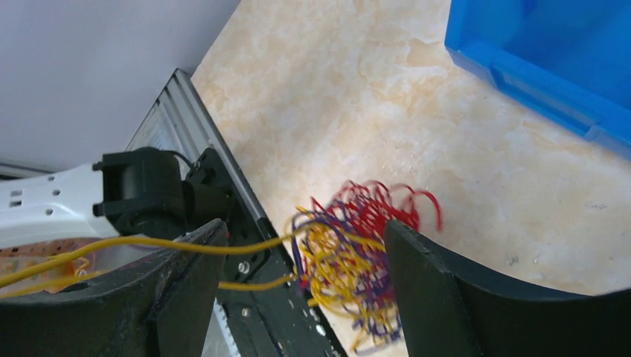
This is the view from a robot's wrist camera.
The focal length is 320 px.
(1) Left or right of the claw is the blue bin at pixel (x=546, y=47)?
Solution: right
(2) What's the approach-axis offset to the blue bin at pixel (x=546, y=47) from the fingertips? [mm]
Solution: 154
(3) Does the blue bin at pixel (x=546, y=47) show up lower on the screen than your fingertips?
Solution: no
